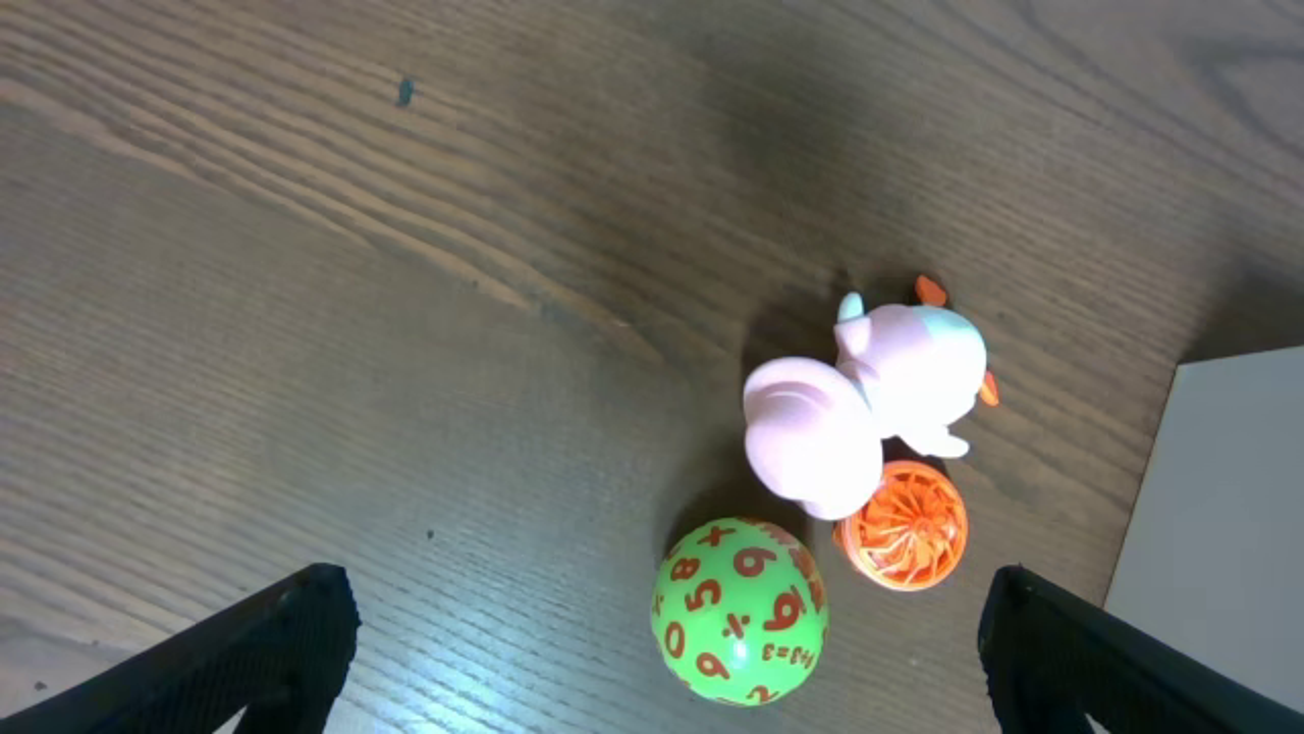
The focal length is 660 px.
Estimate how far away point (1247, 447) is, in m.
0.264
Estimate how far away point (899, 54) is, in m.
0.324
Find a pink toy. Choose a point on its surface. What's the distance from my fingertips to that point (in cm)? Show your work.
Where the fingertips would meet: pixel (649, 602), depth ≈ 9.5 cm
Pink toy: pixel (907, 380), depth ≈ 25.7 cm
Ahead = object depth − fingertip depth = 25.7 − 9.5 = 16.2 cm
Right of the fingertips ≈ 9.9 cm
Down from the fingertips ≈ -2.9 cm
Straight-line distance = √(ahead² + right² + down²) = √(16.2² + 9.9² + (-2.9)²) = 19.2 cm
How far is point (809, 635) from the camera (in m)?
0.226
